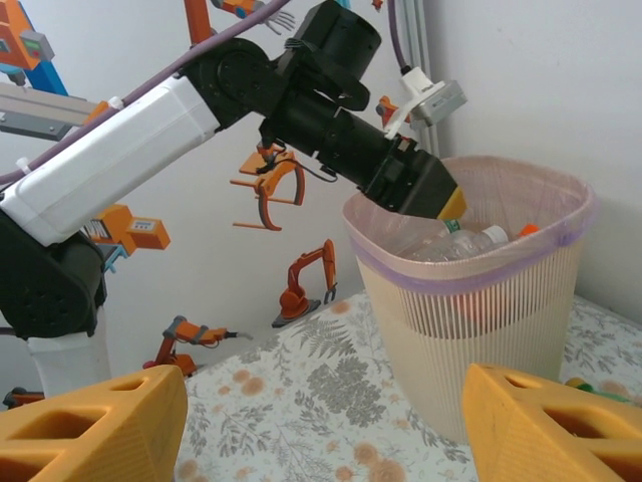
Prompt: Looking at the picture, are the fingertips to the right or to the left of the cap at pixel (496, 233)?
Response: left

Prompt: so is the bin at pixel (496, 306) more than 7.3 inches from the fingertips in a straight line or what? Reply YES or NO.
Response: YES

Prompt: On the screen, to get to the bin at pixel (496, 306), which vertical direction does the cap at pixel (496, 233) need to take?
Response: down

